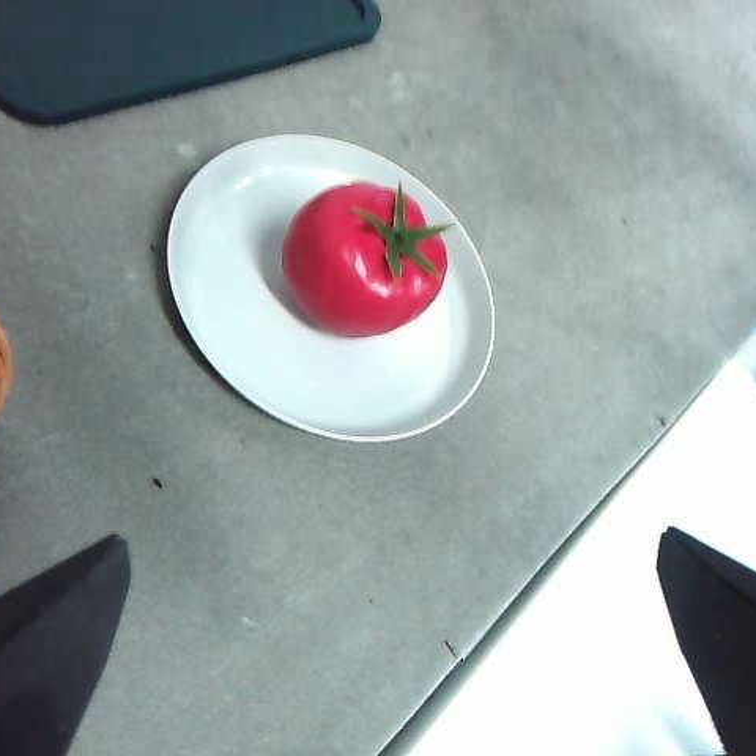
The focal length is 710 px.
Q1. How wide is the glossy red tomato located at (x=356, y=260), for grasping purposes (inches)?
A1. 3.3in.

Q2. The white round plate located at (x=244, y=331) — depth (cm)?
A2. 36.6cm.

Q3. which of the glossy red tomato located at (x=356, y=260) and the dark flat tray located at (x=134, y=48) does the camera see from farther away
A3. The dark flat tray.

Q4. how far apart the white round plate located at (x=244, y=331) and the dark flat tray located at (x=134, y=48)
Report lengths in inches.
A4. 7.0in.

